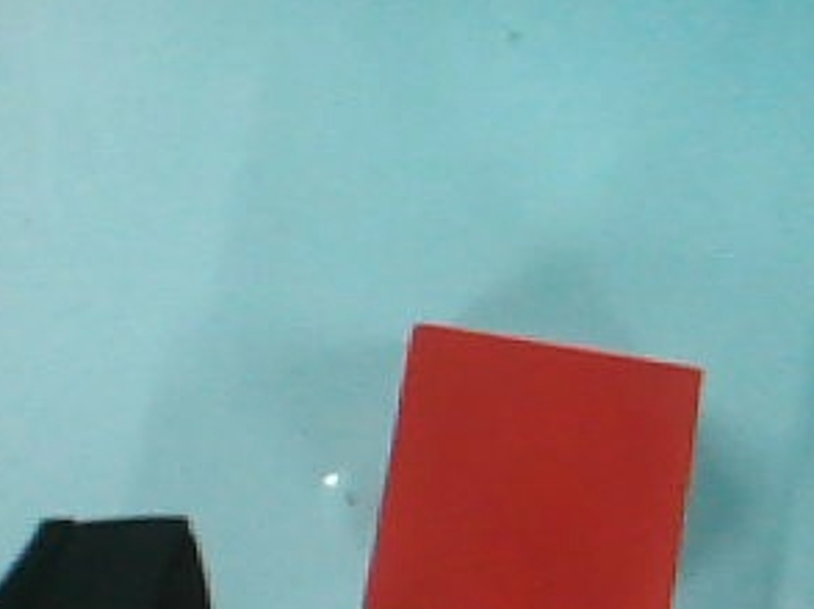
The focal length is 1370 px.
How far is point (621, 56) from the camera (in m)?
0.204
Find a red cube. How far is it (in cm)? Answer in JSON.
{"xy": [535, 494], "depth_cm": 15.8}
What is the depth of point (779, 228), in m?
0.202
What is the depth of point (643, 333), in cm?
19.9
